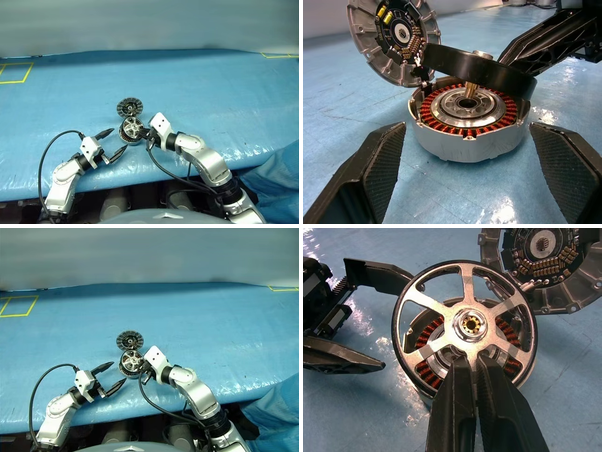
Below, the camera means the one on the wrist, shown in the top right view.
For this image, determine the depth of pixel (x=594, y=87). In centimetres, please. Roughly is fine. Approx. 22 centimetres
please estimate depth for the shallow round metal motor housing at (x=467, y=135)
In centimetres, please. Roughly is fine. Approx. 12 centimetres
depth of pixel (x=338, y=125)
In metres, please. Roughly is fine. Approx. 0.17 metres
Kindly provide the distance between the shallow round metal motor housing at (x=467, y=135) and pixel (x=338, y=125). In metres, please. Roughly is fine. Approx. 0.13 metres
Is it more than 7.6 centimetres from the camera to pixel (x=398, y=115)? Yes
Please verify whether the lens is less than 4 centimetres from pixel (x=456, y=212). No
